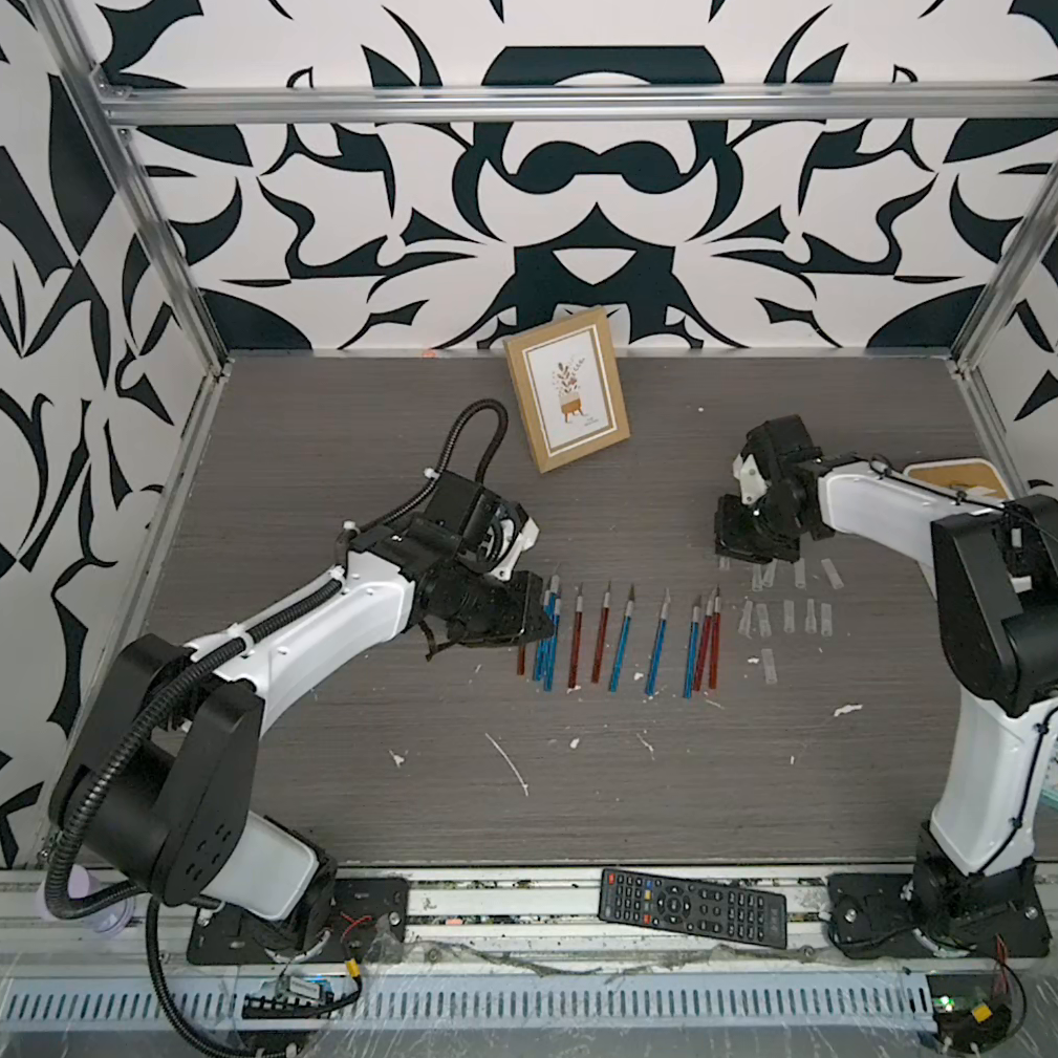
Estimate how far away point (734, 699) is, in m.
0.894
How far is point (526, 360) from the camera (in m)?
1.021
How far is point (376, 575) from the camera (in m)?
0.604
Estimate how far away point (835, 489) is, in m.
0.728
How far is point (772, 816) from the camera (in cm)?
82.6
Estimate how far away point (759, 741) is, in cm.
86.5
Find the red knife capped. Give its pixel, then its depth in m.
(597, 661), 0.922 m
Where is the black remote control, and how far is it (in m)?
(635, 897), 0.761 m
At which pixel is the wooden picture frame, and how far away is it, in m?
(565, 379), 1.062 m
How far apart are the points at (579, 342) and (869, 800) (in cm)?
62.3
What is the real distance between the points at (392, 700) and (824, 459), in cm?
53.7
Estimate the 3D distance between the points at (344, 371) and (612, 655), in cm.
62.2
